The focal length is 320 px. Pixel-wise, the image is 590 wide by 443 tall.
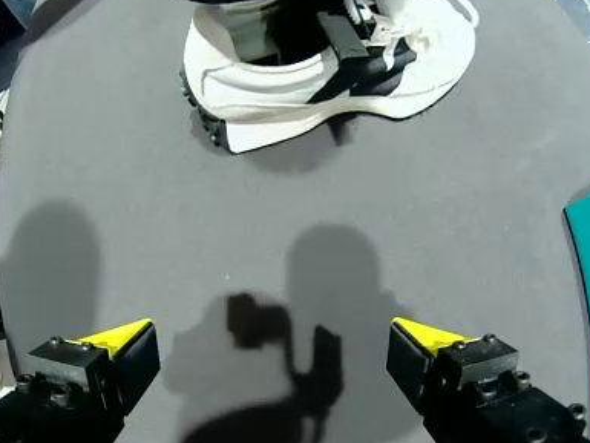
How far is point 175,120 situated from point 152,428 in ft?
0.908

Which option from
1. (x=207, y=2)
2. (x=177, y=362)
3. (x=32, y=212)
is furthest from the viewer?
(x=32, y=212)

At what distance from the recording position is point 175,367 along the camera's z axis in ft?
0.745

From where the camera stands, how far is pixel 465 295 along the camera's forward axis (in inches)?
9.78

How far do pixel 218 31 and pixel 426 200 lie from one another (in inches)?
8.55

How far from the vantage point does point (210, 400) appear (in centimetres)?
22.2

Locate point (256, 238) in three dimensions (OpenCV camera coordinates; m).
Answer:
(-0.030, 0.013, 0.255)

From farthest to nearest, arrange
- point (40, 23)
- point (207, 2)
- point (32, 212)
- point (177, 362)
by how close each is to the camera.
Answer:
point (40, 23) → point (32, 212) → point (177, 362) → point (207, 2)

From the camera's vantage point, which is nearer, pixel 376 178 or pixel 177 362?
pixel 177 362

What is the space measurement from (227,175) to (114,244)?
11.6cm

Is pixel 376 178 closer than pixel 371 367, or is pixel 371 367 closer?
pixel 371 367

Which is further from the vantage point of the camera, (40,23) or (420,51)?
(40,23)

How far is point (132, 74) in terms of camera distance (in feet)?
0.949

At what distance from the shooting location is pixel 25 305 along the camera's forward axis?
228 millimetres

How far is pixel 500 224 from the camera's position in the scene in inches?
10.39

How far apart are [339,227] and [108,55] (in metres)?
0.321

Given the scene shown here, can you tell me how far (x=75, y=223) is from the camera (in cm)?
25.0

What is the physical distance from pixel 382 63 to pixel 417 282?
17.8 cm

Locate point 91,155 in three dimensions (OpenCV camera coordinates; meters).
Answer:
(-0.197, -0.063, 0.266)

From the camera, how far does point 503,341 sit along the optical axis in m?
0.239

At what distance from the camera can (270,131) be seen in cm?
26.0

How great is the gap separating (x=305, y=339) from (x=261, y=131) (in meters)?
0.170

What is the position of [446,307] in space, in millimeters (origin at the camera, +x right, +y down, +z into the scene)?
(128, 73, 246)
